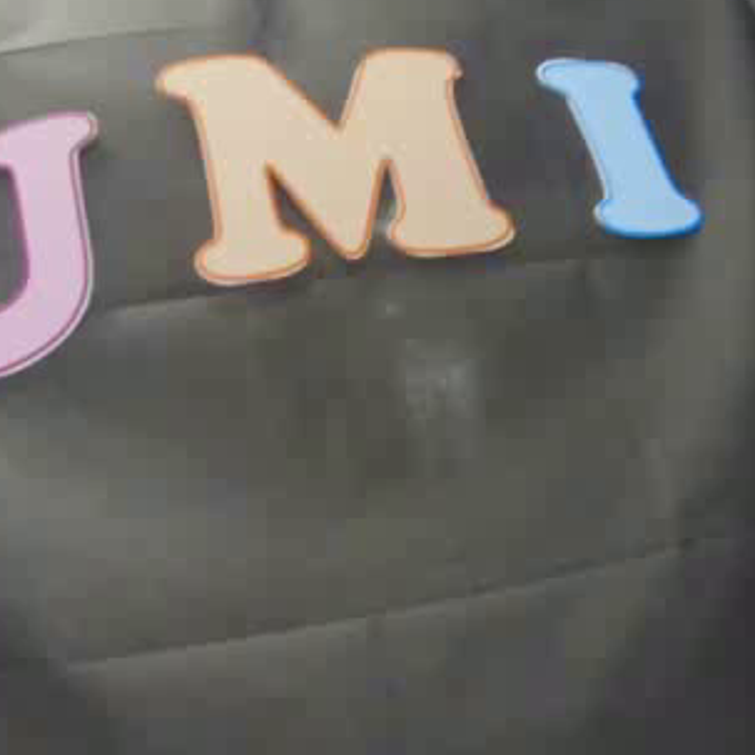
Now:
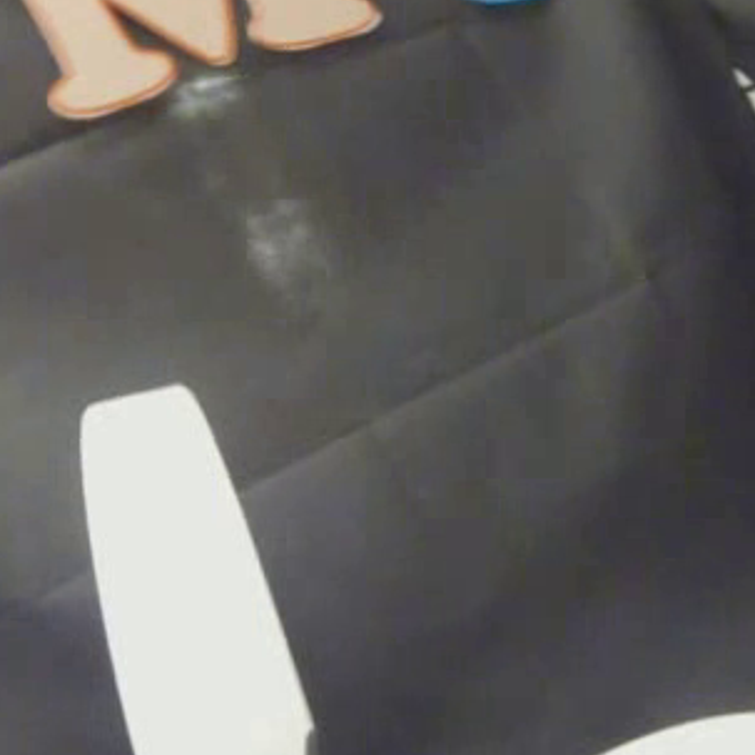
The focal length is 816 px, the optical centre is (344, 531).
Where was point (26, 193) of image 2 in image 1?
[157, 331]
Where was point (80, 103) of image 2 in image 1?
[220, 269]
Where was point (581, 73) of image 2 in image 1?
[692, 323]
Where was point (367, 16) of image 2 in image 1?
[501, 232]
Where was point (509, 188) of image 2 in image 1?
[586, 425]
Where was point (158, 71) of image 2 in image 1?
[295, 252]
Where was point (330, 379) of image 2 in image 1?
[358, 562]
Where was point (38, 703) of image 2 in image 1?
[18, 749]
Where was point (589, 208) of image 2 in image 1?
[656, 458]
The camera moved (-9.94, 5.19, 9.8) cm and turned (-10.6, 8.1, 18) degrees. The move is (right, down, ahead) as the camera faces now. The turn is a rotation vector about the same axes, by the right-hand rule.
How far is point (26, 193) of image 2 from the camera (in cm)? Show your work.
Match in image 1: (157, 331)
Lens distortion: too large to triangulate
Estimated depth ≈ 60.5 cm
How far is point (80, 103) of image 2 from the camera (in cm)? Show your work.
Match in image 1: (220, 269)
Lens distortion: too large to triangulate
Estimated depth ≈ 60.7 cm
